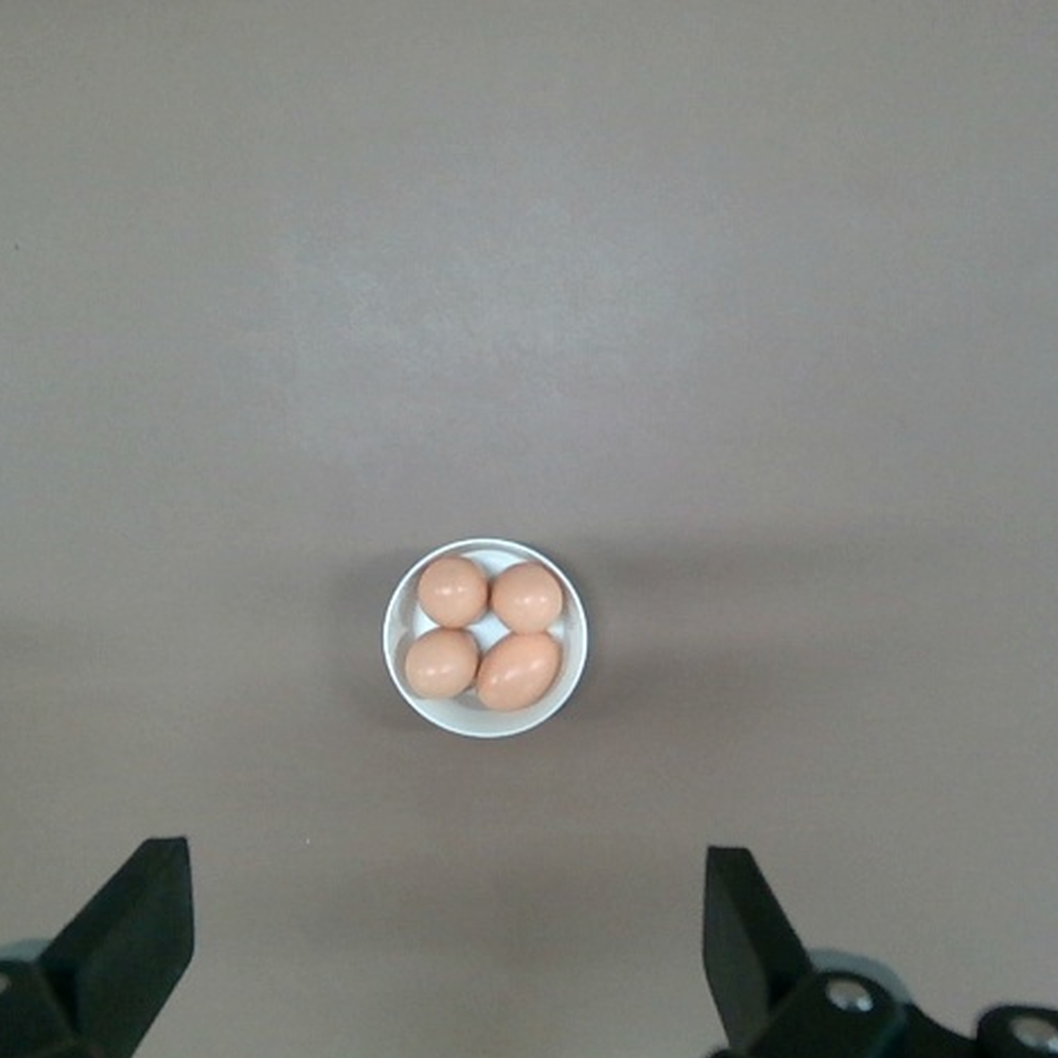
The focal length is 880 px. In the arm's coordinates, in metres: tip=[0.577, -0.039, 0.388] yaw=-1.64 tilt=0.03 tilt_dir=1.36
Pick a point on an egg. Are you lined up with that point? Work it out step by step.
Egg: at (519, 666)
Spot straight below the gripper: (505, 581)
Gap right in the image: about 0.007 m
Gap up in the image: about -0.049 m
Image right, in the arm's axes = (cos(yaw), sin(yaw)) = (cos(-1.64), sin(-1.64)) = (-0.069, -0.998)
Image up, in the arm's axes = (-sin(yaw), cos(yaw)) = (0.998, -0.069)
Move = gap right * image right + gap up * image up = 0.007 * (-0.069, -0.998) + (-0.049) * (0.998, -0.069) = (-0.049, -0.004) m
New position = tip + move = (0.577, -0.039) + (-0.049, -0.004) = (0.528, -0.043) m
Length of the move = sqrt((-0.049)^2 + (-0.004)^2) = 0.049 m
Lined up (within 0.02 m)? 0.049 >= 0.02, so no
